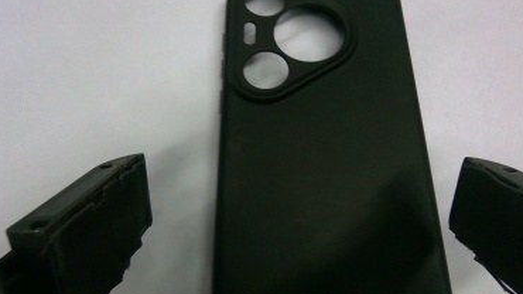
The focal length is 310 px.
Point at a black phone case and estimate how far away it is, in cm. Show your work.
Position in the image: (325, 177)
Edges: (219, 155), (427, 155)
Apparent span = 427 − 219 = 208 px
True span ≈ 7.6 cm
Distance from the camera = focal length × true span ÷ apparent span = 310 × 7.6 ÷ 208 = 11.3 cm
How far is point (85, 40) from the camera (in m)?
0.135
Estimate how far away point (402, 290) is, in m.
0.098
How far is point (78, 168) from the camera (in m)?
0.117
